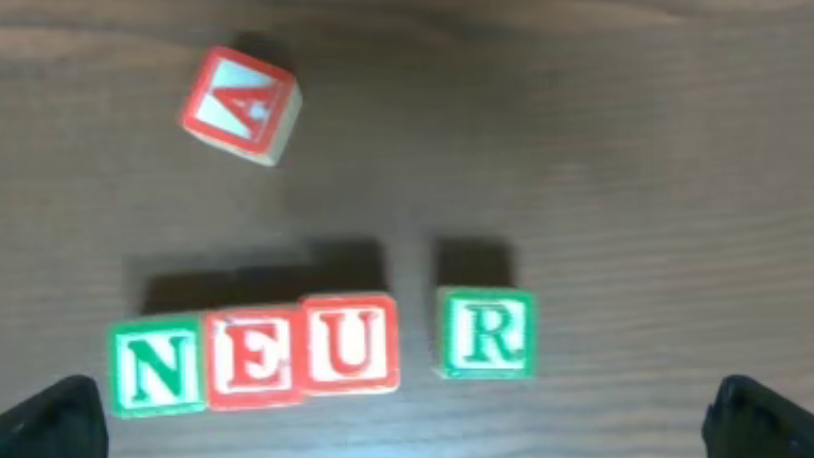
For alignment with the red-faced cube located at column 348, row 320, would you move the gripper left or right?
Should be left.
tcp to the red-faced cube located at column 348, row 320 along the approach axis, how far
It's 10.8cm.
